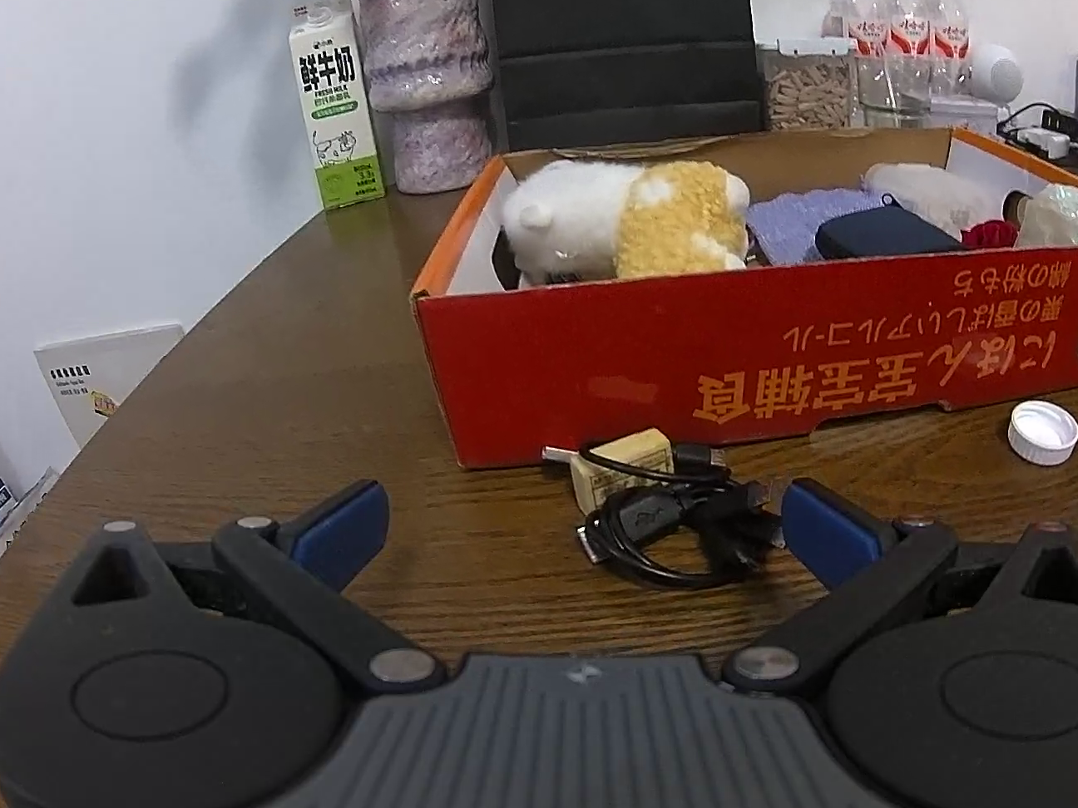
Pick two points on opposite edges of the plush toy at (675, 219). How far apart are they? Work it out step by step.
Actual size ≈ 5.8 cm
Opposite edges: (620, 219), (744, 219)
Apparent size = 744 − 620 = 124 px
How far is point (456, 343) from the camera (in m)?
0.196
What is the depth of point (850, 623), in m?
0.067
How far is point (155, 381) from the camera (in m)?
0.323
